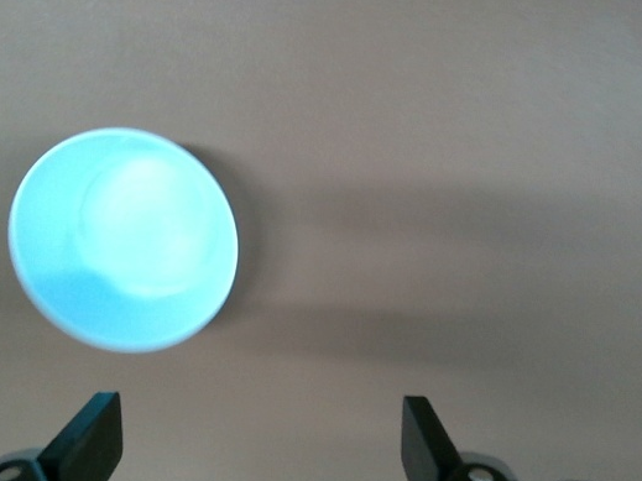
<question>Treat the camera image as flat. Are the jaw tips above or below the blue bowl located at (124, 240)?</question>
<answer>below</answer>
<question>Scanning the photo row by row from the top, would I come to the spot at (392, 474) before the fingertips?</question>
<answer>no</answer>
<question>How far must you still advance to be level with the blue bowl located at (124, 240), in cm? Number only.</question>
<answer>13.6</answer>
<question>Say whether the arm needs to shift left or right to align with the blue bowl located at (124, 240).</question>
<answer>left</answer>
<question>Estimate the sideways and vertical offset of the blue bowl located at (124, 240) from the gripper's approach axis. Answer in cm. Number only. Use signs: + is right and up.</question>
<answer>[-9.4, 3.9]</answer>
